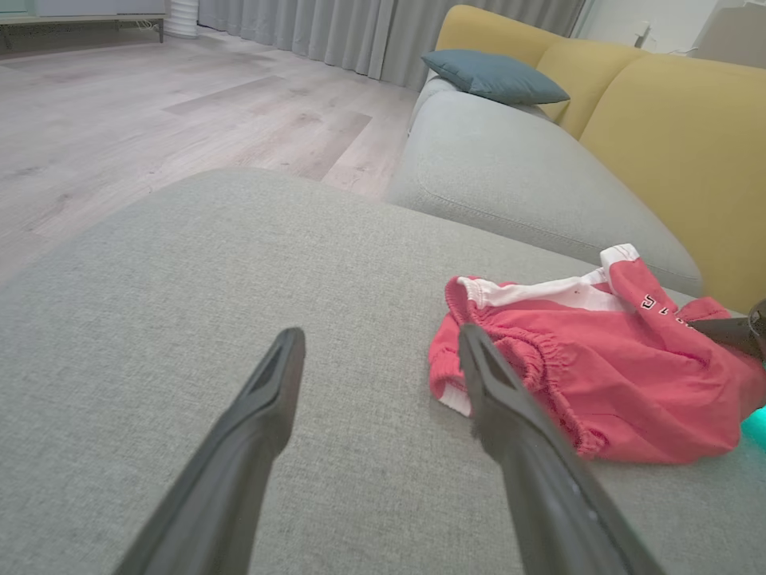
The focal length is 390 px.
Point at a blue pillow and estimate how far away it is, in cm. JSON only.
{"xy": [491, 77], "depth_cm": 148.9}
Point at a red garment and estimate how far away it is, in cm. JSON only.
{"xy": [611, 376], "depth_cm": 22.0}
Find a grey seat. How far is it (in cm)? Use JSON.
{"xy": [47, 406], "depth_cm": 18.1}
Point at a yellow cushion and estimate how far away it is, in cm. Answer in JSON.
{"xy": [742, 146], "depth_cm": 70.4}
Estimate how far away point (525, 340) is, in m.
0.226
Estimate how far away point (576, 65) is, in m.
1.719
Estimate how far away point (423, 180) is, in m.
0.664
